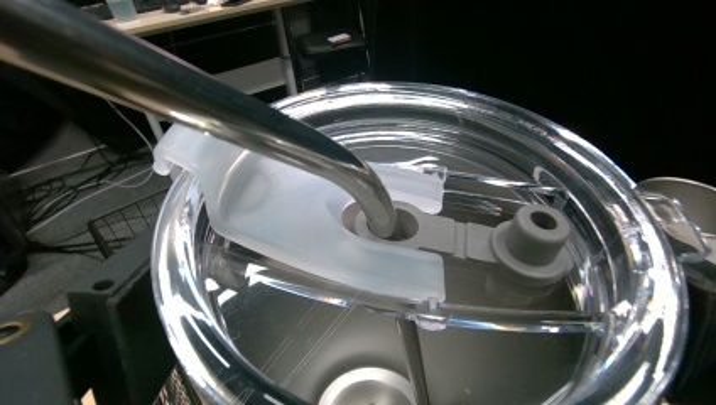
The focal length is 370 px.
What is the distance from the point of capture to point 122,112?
6.325 ft

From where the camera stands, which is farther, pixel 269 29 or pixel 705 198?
pixel 269 29

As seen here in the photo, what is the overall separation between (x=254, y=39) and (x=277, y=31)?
0.145 m

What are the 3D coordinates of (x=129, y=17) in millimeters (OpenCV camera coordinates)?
(-895, -724, 1420)

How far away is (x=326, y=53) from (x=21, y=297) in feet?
5.976

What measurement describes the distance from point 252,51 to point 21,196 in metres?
1.309

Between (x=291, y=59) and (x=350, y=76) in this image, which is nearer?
(x=291, y=59)

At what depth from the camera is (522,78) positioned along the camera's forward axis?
1.012m

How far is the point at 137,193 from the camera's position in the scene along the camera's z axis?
5.753 feet

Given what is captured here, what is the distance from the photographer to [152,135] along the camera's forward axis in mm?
2035

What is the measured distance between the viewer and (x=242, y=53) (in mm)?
1967

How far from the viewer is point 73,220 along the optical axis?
1620 millimetres

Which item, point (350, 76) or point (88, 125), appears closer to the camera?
point (88, 125)

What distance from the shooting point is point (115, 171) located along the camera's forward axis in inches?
75.97

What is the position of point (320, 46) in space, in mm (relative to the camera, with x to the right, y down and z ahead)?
(-225, -923, 2156)

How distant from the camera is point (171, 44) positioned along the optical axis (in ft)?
5.664

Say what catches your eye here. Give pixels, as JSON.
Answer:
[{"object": "transparent lid", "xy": [423, 253]}, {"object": "bent metal straw", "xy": [184, 93]}]

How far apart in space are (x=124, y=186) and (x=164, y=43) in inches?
28.47
